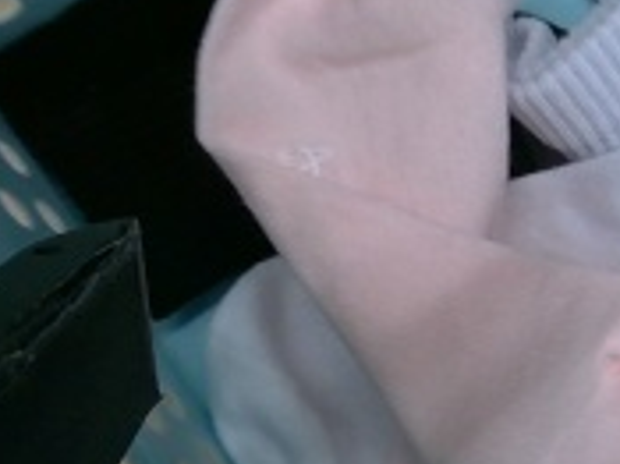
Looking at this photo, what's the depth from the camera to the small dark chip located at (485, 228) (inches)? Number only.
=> not in the image
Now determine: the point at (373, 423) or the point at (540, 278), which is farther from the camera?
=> point at (373, 423)
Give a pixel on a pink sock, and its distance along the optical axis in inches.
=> (444, 281), 5.3 inches
